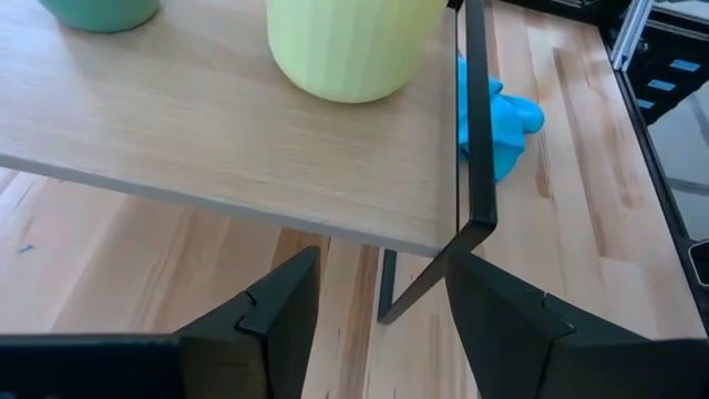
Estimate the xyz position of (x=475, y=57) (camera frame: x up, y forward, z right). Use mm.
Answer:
(74, 181, 60)

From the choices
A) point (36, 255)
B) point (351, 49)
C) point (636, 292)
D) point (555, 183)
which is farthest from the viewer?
point (555, 183)

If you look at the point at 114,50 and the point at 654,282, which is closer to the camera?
the point at 114,50

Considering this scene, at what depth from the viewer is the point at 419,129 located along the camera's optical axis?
0.198m

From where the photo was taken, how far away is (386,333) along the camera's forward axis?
0.930 feet

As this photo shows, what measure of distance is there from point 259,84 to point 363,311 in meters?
0.188

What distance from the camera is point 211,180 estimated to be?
16.1 cm

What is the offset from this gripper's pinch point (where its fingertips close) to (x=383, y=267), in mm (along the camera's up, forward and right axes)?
(-37, 201, 13)

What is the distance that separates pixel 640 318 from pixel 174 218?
0.428 meters

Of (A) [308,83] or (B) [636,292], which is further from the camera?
(B) [636,292]

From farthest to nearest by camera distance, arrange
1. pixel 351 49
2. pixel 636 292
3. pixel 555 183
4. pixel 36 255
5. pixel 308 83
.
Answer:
pixel 555 183
pixel 636 292
pixel 36 255
pixel 308 83
pixel 351 49

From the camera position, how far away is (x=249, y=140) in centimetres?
17.6

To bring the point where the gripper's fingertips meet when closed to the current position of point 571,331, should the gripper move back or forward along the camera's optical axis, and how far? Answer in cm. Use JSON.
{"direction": "back", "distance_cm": 5.0}

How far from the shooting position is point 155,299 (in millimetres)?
265

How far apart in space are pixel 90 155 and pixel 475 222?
0.547ft

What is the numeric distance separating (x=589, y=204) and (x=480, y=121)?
0.307m

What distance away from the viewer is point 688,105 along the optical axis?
192.7 cm

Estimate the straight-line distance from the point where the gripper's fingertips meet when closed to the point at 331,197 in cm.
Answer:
6.5

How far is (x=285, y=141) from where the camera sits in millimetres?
179

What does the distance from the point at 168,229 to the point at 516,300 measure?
289mm

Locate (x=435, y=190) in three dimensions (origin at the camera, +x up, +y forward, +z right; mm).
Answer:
(6, 179, 39)

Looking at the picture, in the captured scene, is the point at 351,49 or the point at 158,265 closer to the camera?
the point at 351,49

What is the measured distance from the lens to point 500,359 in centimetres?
7.6

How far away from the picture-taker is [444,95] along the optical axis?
21.5 cm

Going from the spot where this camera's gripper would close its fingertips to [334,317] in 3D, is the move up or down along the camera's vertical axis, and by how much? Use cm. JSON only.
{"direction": "down", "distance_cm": 7.1}

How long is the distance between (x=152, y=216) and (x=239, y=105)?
0.550ft

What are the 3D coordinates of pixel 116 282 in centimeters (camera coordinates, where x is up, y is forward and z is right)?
(-5.9, 26.6, -18.0)
